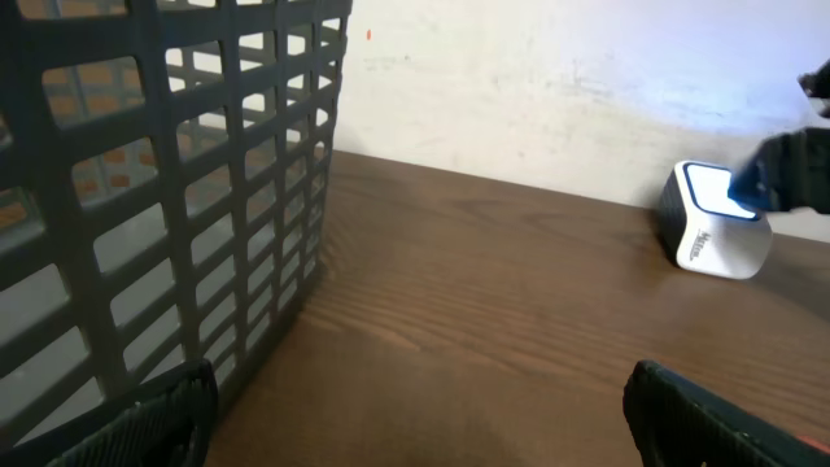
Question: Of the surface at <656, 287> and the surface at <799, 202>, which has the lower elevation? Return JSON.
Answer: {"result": "surface at <656, 287>"}

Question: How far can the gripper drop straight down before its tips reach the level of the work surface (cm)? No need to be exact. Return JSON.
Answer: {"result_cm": 17}

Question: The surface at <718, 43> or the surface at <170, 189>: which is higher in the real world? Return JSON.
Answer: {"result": "surface at <718, 43>"}

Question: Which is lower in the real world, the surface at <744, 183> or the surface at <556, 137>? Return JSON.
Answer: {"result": "surface at <556, 137>"}

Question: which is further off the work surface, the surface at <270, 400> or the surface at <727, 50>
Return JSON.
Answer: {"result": "surface at <727, 50>"}

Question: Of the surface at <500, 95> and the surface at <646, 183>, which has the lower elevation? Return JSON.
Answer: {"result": "surface at <646, 183>"}

